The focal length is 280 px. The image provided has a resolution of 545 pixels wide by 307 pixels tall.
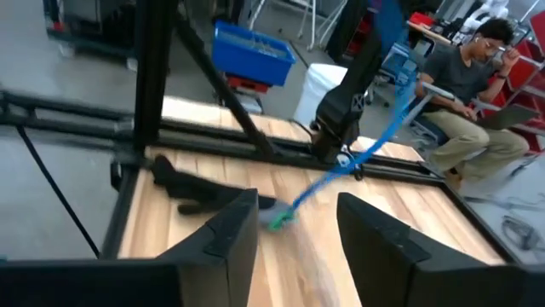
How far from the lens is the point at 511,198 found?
8.769 feet

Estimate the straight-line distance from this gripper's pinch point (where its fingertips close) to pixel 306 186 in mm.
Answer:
438

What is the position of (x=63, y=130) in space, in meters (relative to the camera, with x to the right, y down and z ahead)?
(-0.333, -0.039, 0.432)

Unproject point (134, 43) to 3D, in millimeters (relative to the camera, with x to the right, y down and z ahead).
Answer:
(-1065, -844, 2086)

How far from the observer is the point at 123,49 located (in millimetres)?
2028

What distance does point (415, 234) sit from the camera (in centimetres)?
7.1

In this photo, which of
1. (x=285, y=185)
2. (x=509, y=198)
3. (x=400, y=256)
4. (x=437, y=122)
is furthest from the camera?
(x=509, y=198)

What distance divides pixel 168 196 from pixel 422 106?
2082 millimetres

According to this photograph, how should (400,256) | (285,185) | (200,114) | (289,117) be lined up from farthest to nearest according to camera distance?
(289,117), (200,114), (285,185), (400,256)

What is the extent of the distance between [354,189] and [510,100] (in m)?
2.731

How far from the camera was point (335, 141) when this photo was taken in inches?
22.29

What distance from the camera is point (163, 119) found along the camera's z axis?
0.524 meters

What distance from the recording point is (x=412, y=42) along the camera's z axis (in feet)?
11.762

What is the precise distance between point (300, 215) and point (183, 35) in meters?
0.333

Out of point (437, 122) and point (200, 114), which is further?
point (437, 122)

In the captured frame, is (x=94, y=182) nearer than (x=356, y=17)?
Yes

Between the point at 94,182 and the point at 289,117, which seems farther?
the point at 289,117

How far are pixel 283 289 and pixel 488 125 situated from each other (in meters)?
2.091

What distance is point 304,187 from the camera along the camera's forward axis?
21.29 inches

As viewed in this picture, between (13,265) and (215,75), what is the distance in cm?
41.4

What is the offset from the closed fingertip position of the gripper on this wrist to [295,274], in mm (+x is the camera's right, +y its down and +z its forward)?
(19, 148, 276)

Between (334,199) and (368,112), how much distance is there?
2857 mm

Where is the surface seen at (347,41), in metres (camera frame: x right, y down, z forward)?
(1.112, -1.718, 4.164)

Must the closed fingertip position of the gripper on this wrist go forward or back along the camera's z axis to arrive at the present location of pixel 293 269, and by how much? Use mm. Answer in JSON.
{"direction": "forward", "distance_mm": 281}

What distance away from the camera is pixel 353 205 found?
0.091 meters

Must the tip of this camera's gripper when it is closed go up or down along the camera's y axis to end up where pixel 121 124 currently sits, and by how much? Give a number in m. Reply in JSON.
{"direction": "up", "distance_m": 0.068}

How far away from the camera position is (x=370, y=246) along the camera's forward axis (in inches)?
3.04
